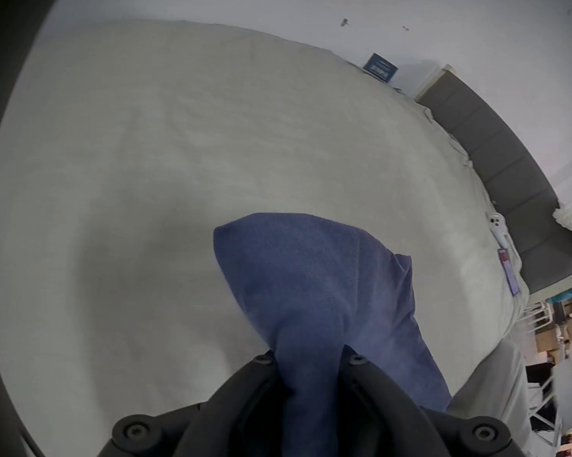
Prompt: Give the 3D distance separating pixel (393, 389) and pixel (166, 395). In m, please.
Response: 0.14 meters

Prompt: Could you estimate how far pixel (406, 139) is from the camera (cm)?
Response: 49 centimeters

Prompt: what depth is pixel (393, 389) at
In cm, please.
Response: 6 centimeters

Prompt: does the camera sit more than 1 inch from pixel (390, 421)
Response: yes

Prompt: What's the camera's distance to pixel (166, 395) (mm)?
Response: 106 millimeters

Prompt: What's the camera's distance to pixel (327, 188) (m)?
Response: 0.26 meters

